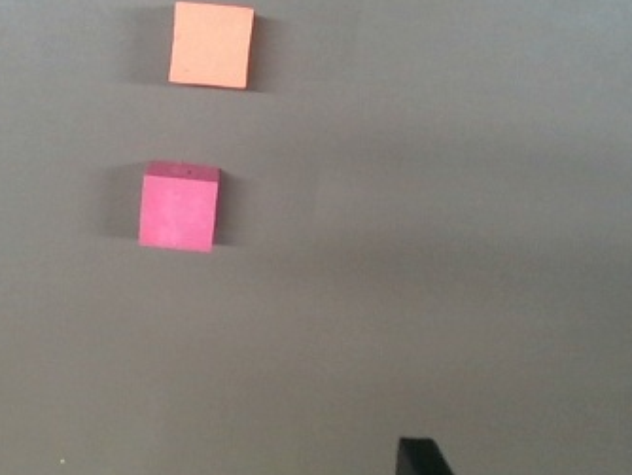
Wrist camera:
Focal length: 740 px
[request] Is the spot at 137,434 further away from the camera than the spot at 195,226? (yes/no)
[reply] yes
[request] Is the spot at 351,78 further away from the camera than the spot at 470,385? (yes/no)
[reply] no
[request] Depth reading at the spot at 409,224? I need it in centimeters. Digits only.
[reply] 67.3
